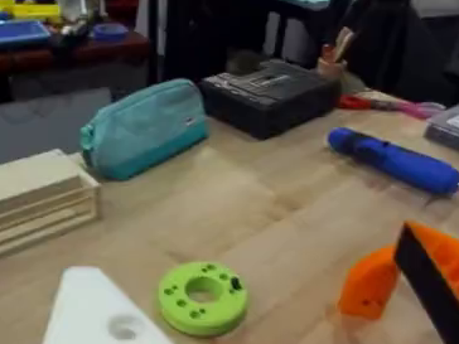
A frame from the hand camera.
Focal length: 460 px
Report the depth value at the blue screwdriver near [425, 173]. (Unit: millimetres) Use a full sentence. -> The blue screwdriver near [425, 173] has a depth from the camera of 645 mm.
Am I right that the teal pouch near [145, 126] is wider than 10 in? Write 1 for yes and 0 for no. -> 0
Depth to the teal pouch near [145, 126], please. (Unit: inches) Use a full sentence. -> In camera coordinates, the teal pouch near [145, 126] has a depth of 26.0 in.
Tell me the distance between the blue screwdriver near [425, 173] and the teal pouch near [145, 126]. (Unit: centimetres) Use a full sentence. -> Measured in 3D, the distance from the blue screwdriver near [425, 173] to the teal pouch near [145, 126] is 40.1 cm.
